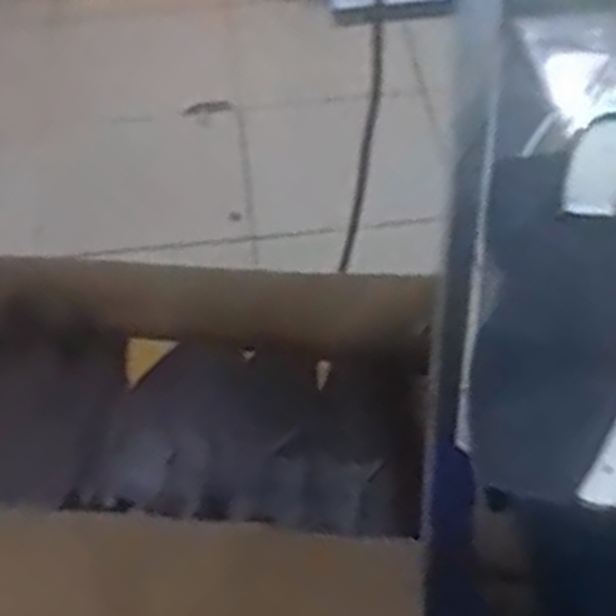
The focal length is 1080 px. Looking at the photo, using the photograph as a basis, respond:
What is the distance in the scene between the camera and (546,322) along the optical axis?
2.000 ft

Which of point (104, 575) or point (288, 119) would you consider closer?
point (104, 575)

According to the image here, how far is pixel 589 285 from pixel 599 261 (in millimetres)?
18

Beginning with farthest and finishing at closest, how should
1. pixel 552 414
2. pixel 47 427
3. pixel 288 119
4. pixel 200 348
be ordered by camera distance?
1. pixel 288 119
2. pixel 200 348
3. pixel 47 427
4. pixel 552 414

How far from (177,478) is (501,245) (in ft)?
1.232

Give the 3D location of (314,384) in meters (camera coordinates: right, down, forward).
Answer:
(0.006, 0.069, 0.980)

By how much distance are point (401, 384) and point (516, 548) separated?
0.175 m

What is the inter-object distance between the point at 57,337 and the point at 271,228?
0.907 m

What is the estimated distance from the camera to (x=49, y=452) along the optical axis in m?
0.880

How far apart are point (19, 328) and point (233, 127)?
1.188m

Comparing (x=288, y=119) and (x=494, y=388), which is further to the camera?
(x=288, y=119)

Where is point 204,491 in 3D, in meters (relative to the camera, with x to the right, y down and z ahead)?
(-0.084, 0.149, 0.871)

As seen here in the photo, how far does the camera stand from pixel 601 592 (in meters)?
0.858

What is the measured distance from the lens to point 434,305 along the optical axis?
3.198 ft

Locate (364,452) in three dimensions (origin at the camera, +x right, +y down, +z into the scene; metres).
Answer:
(0.048, 0.124, 0.929)

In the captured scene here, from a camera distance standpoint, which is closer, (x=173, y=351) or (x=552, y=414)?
(x=552, y=414)

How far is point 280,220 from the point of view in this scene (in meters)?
1.875

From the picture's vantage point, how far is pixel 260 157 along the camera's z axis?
189.0 centimetres

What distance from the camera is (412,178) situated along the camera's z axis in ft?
3.689

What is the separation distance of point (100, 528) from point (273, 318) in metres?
0.258

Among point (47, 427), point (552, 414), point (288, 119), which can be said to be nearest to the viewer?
point (552, 414)

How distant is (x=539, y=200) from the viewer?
2.172 feet

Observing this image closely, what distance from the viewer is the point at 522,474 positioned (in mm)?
571
